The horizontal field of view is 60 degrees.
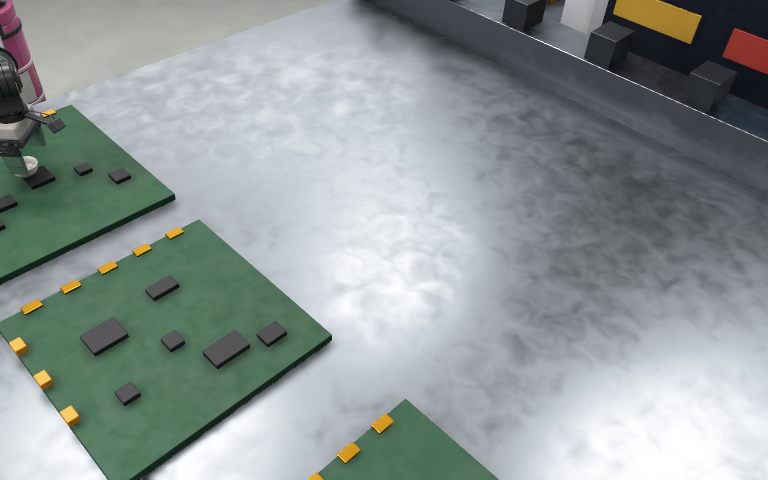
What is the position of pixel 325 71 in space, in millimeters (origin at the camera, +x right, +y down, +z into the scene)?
(-176, -506, 1998)

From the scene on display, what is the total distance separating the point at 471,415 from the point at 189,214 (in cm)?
77.4

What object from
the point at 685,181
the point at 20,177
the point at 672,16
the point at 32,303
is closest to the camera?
the point at 32,303

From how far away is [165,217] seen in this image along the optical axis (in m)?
1.489

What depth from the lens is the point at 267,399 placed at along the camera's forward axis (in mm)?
1160

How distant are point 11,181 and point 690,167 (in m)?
1.665

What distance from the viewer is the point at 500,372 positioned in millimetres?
1226

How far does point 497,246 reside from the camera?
1474mm

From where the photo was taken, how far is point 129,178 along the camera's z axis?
1.549 metres

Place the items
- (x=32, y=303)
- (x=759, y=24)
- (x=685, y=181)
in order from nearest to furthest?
1. (x=32, y=303)
2. (x=685, y=181)
3. (x=759, y=24)

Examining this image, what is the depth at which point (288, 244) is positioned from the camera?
144.6 centimetres

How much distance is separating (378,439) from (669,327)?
0.642m

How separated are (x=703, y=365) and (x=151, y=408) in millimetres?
1007

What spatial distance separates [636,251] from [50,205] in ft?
4.284

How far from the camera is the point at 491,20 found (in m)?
2.018

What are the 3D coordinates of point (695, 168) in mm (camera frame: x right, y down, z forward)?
(809, -186, 1728)

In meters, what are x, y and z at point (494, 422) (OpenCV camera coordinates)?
(0.191, 0.315, 1.149)

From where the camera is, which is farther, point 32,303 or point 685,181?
point 685,181

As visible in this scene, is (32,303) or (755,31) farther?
(755,31)

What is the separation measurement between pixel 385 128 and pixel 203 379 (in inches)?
35.07

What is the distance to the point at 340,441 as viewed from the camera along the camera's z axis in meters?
1.108

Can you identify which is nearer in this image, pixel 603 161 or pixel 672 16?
pixel 603 161

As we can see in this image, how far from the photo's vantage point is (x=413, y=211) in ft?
5.075
